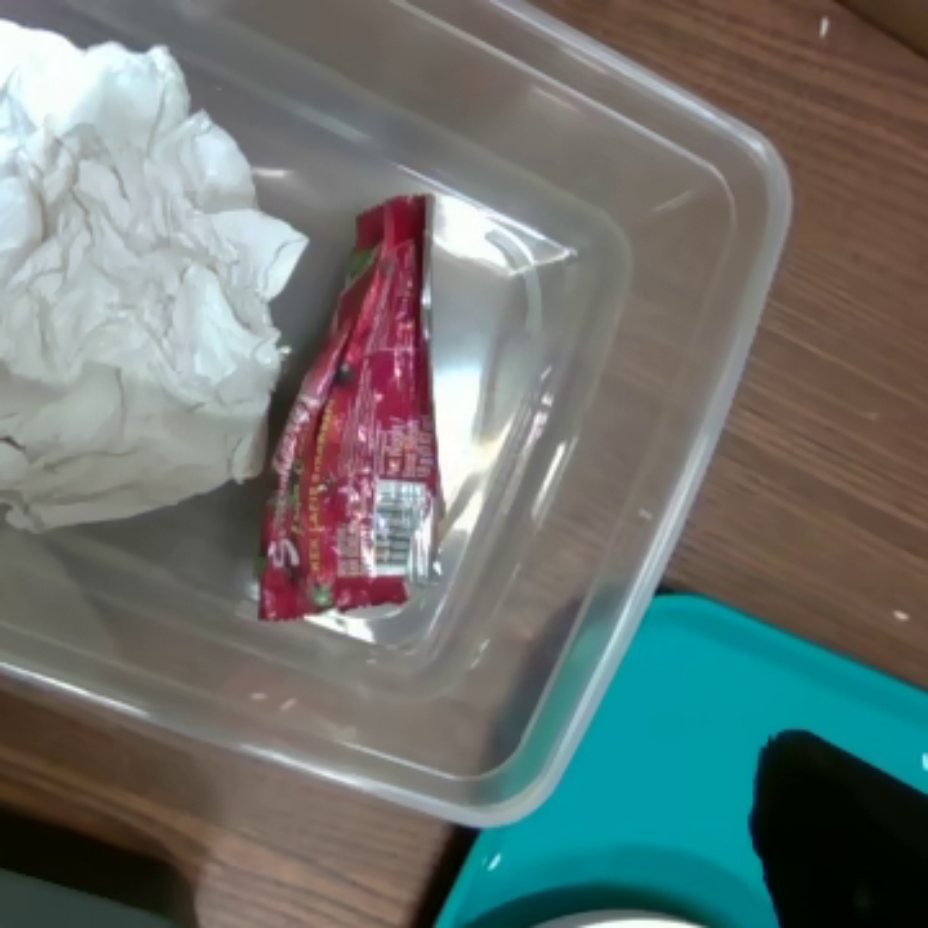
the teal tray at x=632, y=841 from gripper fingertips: 28 centimeters
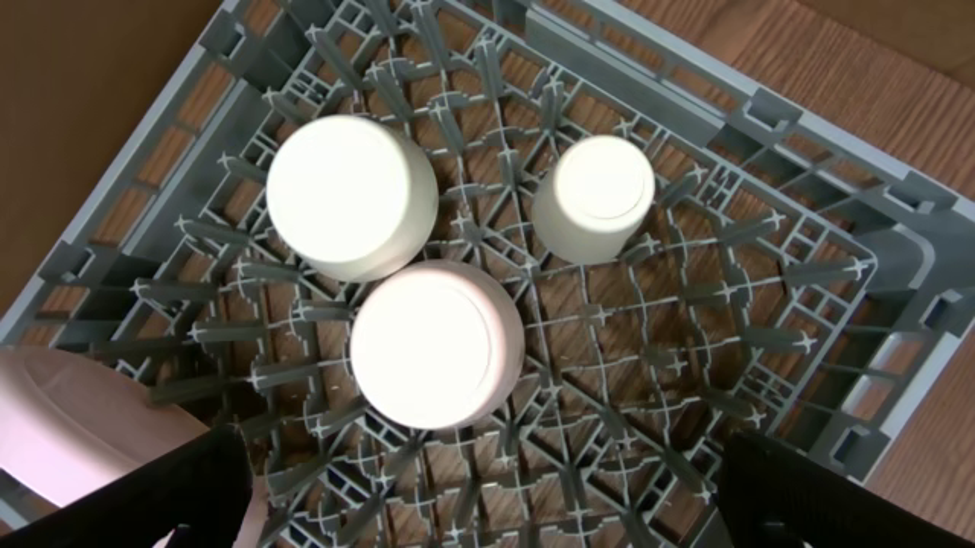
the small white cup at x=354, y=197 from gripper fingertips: 25 centimeters
